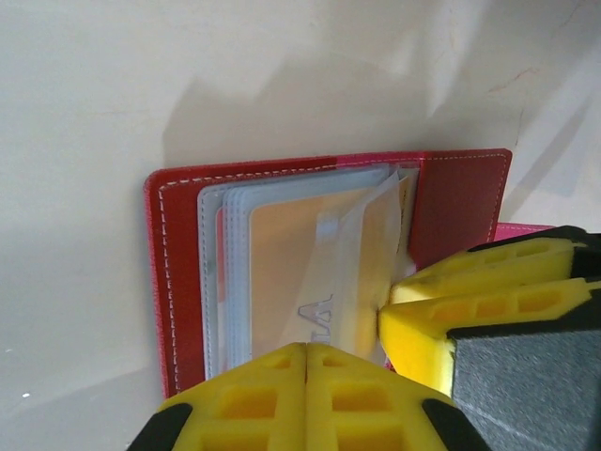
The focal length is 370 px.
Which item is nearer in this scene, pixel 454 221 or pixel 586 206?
pixel 454 221

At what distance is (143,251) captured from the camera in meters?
0.09

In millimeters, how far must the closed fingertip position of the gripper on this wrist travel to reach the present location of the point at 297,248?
32

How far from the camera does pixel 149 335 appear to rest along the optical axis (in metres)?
0.10

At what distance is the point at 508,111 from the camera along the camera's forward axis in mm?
175

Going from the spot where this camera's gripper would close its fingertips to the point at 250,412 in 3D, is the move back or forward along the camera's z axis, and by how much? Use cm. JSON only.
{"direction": "back", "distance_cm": 2.2}

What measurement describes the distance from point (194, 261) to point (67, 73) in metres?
0.05

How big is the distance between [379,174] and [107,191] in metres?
0.08

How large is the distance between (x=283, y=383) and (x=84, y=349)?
54 millimetres

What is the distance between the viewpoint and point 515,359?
8.7 centimetres

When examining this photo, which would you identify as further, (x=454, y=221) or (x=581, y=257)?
(x=454, y=221)

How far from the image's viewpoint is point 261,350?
11.0 cm

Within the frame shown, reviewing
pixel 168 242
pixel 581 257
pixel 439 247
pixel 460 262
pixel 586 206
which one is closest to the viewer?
pixel 168 242

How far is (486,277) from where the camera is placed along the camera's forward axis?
126 mm

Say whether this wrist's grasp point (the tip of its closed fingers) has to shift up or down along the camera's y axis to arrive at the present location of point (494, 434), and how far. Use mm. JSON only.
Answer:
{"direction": "down", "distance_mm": 20}

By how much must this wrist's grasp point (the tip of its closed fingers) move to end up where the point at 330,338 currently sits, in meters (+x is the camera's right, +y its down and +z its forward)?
(0.008, 0.004, 0.034)

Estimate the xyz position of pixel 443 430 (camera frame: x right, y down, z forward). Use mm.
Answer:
(22, 31, 55)

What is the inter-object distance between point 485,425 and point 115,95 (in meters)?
0.12

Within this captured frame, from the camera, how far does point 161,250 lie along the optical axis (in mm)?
89

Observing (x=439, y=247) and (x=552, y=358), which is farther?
(x=439, y=247)

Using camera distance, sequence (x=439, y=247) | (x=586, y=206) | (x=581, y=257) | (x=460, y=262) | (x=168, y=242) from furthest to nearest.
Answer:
1. (x=586, y=206)
2. (x=439, y=247)
3. (x=460, y=262)
4. (x=581, y=257)
5. (x=168, y=242)

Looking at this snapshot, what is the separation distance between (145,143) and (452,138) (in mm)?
122

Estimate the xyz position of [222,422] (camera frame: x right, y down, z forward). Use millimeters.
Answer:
(-13, 32, 59)

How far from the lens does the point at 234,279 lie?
100 mm

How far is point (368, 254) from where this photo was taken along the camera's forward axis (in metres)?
0.13

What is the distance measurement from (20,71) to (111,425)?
0.09 m

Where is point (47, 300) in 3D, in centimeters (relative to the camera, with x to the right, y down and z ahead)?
(-5.7, 1.7, 8.2)
